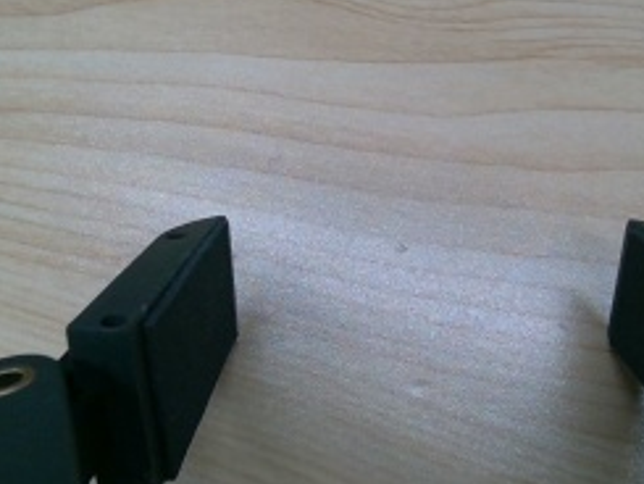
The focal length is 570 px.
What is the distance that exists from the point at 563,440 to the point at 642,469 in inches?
0.52

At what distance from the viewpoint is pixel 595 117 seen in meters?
0.123

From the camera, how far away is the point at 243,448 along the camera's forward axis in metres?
0.097

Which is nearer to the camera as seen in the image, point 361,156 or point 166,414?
point 166,414

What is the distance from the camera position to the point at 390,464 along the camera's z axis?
0.094 m

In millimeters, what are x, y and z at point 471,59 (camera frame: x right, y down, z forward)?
(36, -44, 134)

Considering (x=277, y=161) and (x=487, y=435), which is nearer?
(x=487, y=435)

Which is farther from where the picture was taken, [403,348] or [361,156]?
[361,156]

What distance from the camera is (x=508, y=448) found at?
93 mm

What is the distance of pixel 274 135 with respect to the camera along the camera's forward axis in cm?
12.7

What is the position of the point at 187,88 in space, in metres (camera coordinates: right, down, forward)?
(-0.031, -0.036, 0.135)

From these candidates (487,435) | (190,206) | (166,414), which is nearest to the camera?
(166,414)

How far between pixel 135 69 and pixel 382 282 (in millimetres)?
80

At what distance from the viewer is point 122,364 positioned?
0.064 meters

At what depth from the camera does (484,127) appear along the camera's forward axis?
124 millimetres

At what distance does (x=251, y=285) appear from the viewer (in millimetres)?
111

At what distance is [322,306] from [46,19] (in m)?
0.105

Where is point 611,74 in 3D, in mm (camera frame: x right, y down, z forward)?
(68, -40, 128)

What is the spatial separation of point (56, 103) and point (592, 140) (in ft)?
0.397

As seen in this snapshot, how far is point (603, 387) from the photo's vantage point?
0.096 m

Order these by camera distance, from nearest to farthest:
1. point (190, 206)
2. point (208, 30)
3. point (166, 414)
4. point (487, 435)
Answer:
1. point (166, 414)
2. point (487, 435)
3. point (190, 206)
4. point (208, 30)
